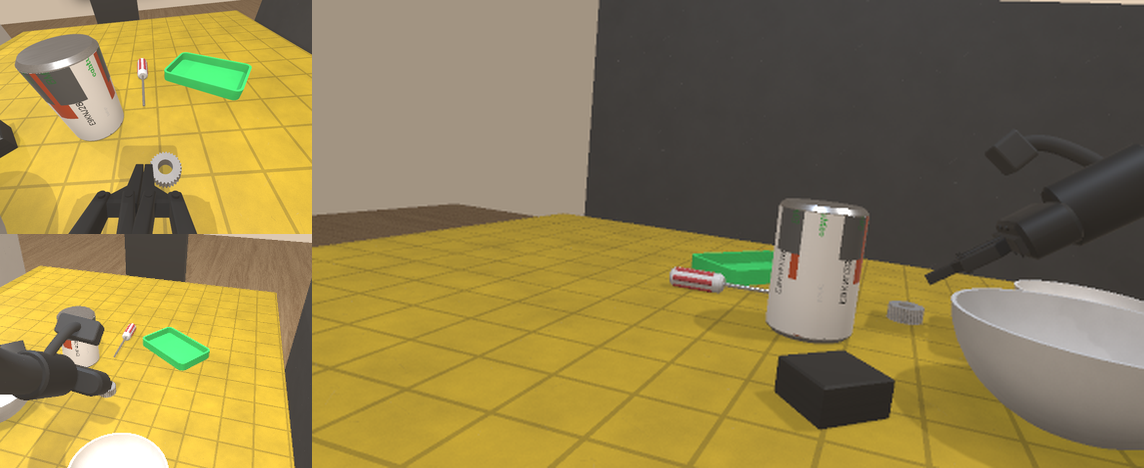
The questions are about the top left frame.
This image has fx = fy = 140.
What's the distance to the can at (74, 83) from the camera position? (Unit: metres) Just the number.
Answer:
0.12
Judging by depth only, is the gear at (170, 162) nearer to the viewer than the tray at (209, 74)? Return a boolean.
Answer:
True
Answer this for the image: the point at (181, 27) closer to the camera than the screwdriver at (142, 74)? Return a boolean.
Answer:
False
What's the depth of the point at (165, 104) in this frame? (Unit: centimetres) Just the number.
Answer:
23
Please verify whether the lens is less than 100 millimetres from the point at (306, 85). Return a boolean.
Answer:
False
